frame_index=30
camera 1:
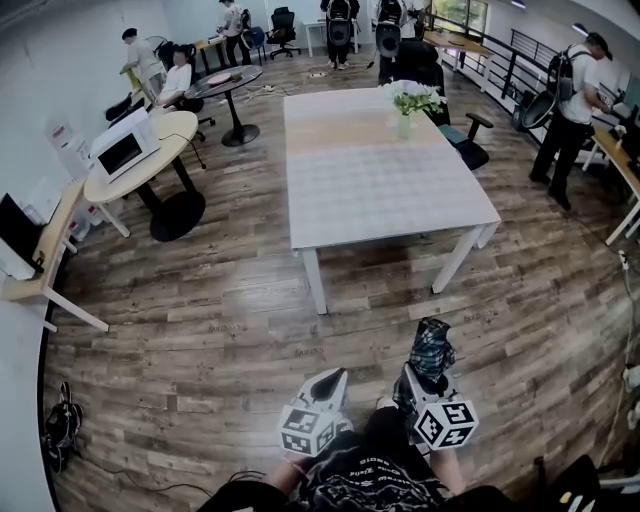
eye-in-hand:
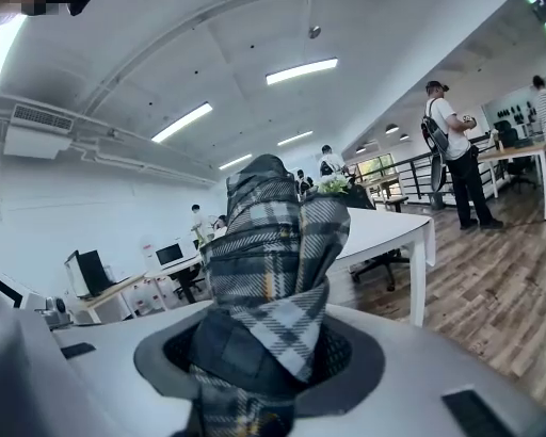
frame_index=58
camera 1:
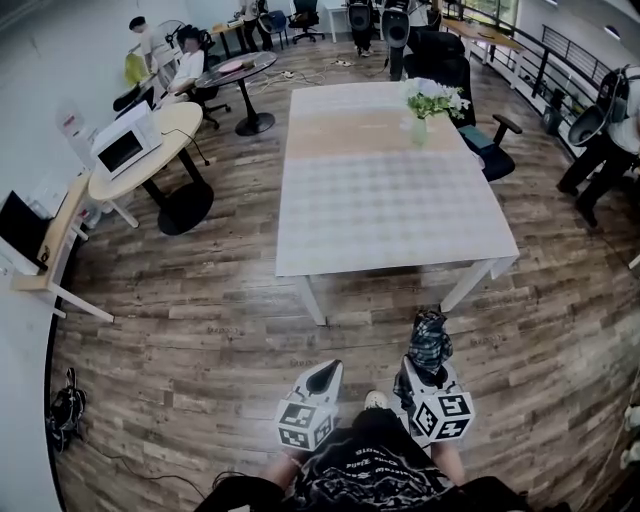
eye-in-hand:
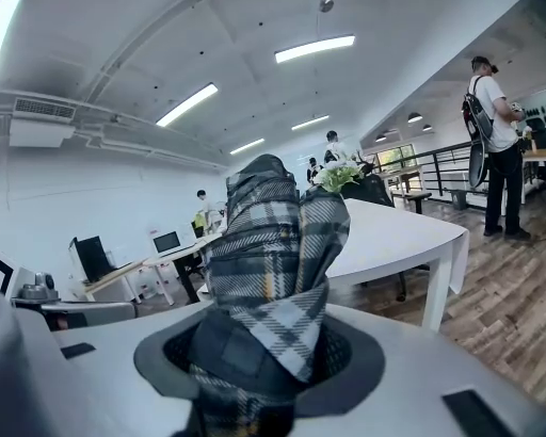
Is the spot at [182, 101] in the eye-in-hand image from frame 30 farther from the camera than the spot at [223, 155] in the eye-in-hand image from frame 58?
Nope.
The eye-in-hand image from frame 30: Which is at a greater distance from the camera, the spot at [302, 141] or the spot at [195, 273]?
The spot at [302, 141].
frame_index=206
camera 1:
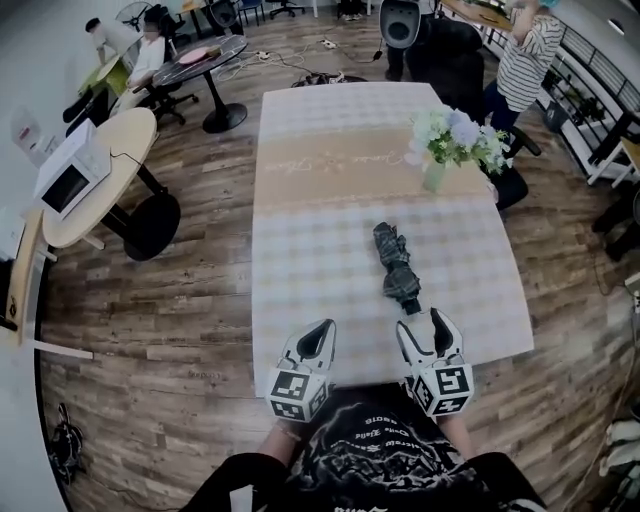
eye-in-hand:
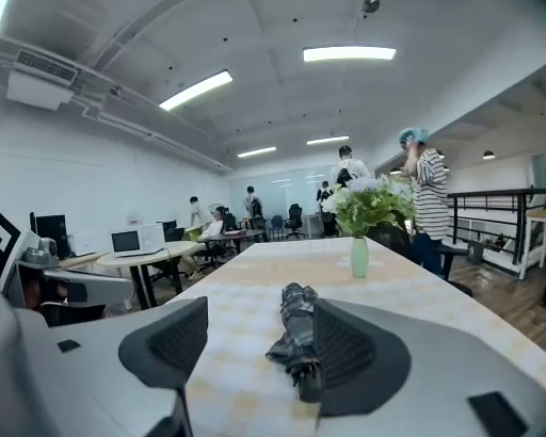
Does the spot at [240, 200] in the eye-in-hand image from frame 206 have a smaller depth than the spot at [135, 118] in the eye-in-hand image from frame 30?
Nope.
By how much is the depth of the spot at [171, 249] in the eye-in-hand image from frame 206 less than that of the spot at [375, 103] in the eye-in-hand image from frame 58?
235 centimetres.
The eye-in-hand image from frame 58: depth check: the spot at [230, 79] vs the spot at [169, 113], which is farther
The spot at [230, 79].
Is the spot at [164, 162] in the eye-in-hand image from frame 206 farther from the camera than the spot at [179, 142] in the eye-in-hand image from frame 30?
Nope.
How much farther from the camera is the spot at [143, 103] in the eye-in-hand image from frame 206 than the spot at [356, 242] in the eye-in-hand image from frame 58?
176 centimetres.
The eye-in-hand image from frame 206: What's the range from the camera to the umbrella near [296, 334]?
21 centimetres.
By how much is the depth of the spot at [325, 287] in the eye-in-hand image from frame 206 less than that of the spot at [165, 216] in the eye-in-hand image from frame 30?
323 centimetres.
